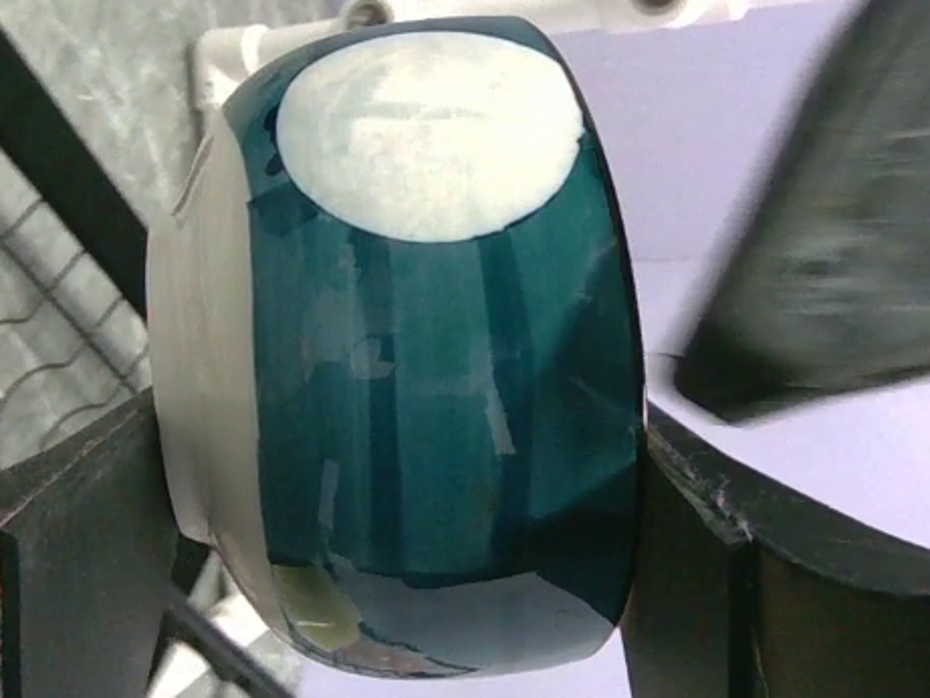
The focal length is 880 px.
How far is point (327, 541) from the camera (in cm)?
11.3
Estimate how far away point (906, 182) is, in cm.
9.7
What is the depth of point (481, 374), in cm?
10.8
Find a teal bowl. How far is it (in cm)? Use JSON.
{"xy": [428, 224], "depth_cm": 10.9}
